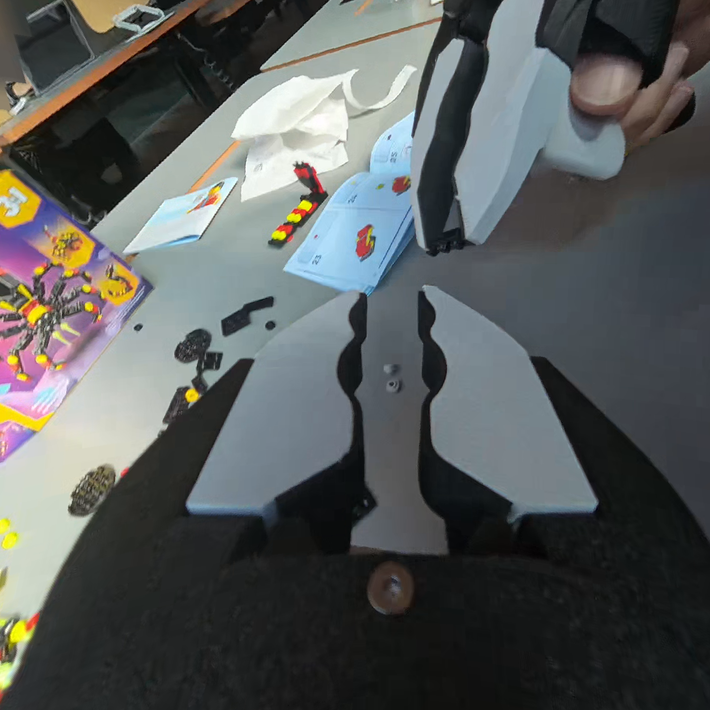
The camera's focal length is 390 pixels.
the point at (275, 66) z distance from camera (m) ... 0.735
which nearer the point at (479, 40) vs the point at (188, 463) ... point at (188, 463)
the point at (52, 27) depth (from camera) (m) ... 1.627
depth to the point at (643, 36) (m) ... 0.099
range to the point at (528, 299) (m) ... 0.224
